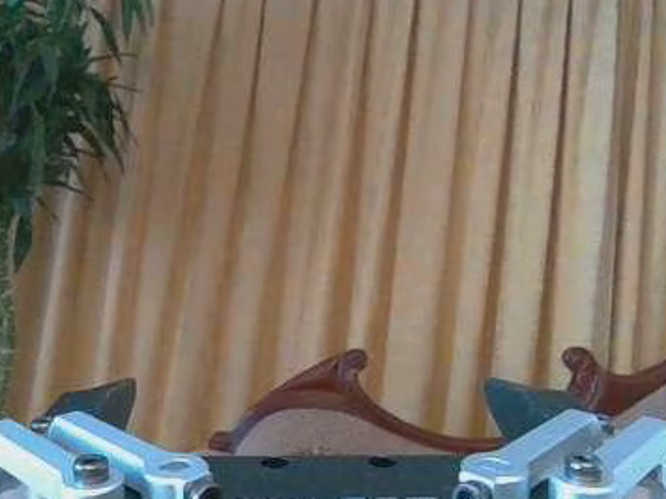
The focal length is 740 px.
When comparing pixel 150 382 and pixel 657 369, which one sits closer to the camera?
pixel 657 369

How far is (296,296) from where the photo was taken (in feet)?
8.139

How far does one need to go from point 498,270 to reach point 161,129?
1233 millimetres

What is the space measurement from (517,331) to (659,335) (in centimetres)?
46.8

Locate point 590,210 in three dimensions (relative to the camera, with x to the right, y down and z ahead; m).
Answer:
(0.814, -0.127, 2.409)

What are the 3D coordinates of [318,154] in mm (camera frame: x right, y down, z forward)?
(-50, -326, 2502)

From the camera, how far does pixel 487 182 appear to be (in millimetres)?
2468

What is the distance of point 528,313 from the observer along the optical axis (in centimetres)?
240.9

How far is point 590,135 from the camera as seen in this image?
243.7cm

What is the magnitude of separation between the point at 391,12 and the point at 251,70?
1.710 feet

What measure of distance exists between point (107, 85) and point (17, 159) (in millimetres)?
311

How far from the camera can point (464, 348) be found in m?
2.442

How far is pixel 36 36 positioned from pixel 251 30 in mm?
882

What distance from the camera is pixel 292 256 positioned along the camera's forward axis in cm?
249.0

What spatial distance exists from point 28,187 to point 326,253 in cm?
104.8

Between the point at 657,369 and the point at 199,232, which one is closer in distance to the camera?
the point at 657,369

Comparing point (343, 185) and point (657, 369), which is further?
point (343, 185)

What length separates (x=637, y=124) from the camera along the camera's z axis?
8.125 feet

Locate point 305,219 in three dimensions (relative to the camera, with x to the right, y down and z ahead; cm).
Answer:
(-9.4, -10.3, 248.9)

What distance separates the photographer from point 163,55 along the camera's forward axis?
8.324 feet

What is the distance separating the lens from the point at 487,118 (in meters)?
2.487
